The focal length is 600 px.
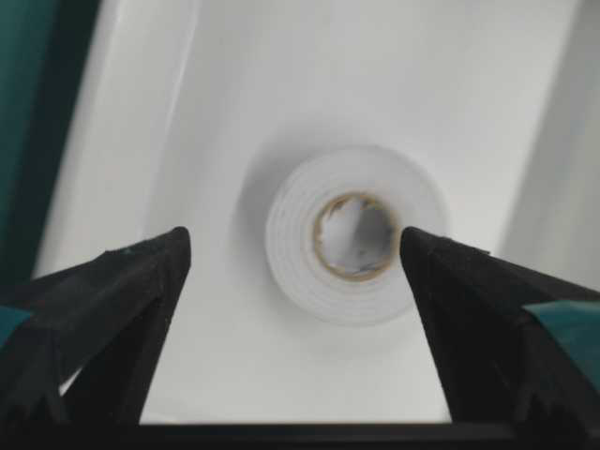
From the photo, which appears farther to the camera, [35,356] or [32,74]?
[32,74]

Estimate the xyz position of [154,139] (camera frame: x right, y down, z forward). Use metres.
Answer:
(-0.061, -0.036, 0.264)

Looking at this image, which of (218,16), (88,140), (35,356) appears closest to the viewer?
(35,356)

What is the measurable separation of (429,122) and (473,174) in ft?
0.100

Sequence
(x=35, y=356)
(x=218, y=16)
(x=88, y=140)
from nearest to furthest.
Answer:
1. (x=35, y=356)
2. (x=88, y=140)
3. (x=218, y=16)

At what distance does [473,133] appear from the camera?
263 millimetres

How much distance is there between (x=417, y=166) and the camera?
0.243m

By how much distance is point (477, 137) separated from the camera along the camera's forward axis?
0.264 m

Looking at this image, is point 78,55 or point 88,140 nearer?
point 88,140

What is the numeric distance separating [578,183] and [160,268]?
193 millimetres

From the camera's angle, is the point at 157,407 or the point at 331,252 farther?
the point at 157,407

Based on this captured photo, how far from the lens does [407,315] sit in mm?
270

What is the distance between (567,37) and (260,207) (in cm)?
15.4

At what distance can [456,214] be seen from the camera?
267 mm

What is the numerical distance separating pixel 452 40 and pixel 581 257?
0.107 m

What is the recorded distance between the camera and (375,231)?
0.251 m

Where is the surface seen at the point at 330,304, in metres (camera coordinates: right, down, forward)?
(0.016, 0.035, 0.251)

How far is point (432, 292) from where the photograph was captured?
0.470 ft

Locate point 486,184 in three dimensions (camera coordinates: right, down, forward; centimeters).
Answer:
(8.6, -1.6, 26.5)

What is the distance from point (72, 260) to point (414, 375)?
0.159 meters

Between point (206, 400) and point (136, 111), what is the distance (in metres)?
0.134

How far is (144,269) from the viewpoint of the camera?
126 mm

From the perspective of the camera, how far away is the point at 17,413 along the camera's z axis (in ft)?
0.283
